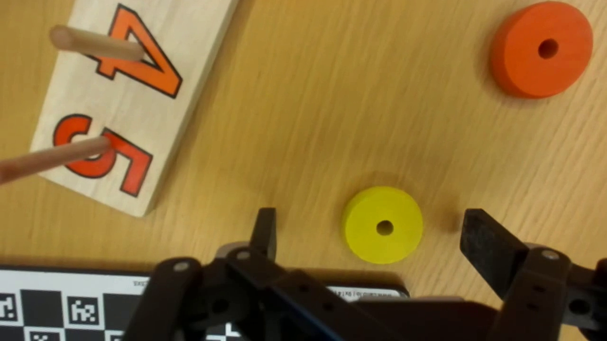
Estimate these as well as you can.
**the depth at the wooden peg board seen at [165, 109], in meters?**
0.142 meters

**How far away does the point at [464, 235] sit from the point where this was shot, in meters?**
0.157 meters

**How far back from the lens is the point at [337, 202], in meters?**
0.166 meters

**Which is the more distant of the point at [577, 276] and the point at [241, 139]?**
the point at [241, 139]

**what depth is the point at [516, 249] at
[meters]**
0.124 meters

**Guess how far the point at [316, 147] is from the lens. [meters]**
0.159 meters

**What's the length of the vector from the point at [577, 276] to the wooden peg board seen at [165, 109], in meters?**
0.159 meters

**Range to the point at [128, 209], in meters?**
0.153 meters

